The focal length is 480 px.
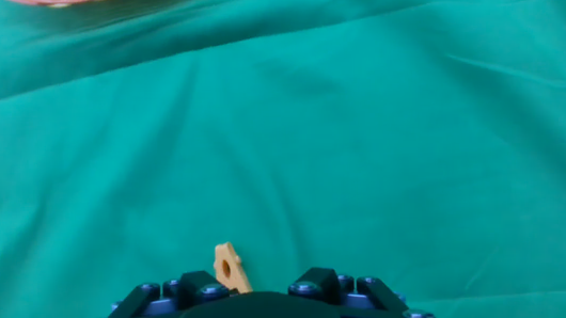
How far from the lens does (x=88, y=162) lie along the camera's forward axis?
1.080 feet

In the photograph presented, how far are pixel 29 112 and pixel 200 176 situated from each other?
13.5 cm

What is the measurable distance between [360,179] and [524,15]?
0.465 ft

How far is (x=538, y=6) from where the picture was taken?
298mm

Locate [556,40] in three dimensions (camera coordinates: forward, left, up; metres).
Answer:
(0.295, -0.165, 0.072)

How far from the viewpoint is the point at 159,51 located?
0.329 meters

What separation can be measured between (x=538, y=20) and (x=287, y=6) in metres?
0.155

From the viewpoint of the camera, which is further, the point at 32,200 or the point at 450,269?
the point at 32,200

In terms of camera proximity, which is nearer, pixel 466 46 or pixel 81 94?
pixel 466 46

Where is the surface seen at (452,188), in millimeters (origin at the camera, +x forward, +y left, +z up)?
(296, -102, -18)

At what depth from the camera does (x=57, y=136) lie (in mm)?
334

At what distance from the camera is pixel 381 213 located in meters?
0.301

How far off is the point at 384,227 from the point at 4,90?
0.282 m

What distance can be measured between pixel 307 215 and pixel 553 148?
0.493ft

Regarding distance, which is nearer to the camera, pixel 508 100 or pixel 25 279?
pixel 508 100

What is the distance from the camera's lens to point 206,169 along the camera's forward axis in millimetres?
318

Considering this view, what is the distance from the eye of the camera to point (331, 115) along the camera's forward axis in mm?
310

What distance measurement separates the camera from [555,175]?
289 millimetres

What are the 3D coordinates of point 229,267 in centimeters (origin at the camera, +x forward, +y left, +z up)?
(30.9, 3.4, -6.9)

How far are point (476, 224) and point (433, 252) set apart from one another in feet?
0.100

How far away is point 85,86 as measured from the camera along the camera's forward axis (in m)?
0.334
